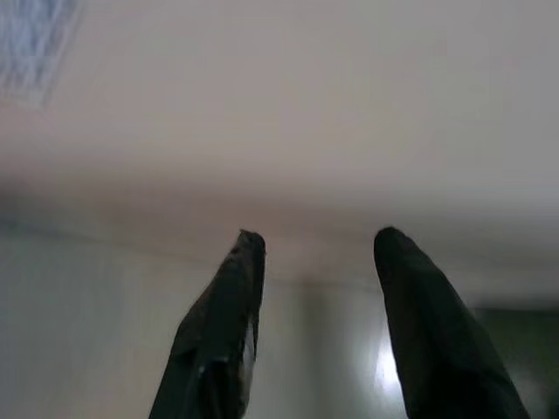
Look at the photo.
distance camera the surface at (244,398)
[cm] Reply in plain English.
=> Close to 7.3 centimetres.
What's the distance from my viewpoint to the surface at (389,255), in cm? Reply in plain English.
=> About 9.2 centimetres from the camera.
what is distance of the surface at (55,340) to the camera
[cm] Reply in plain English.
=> Looks like 83.8 centimetres.
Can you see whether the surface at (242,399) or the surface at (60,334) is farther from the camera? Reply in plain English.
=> The surface at (60,334), by depth.
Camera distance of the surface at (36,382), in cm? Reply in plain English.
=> Estimated at 82.5 centimetres.
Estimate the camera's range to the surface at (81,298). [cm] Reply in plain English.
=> Somewhere near 85.0 centimetres.
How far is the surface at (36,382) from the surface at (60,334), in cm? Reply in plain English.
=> Around 11.6 centimetres, point to point.
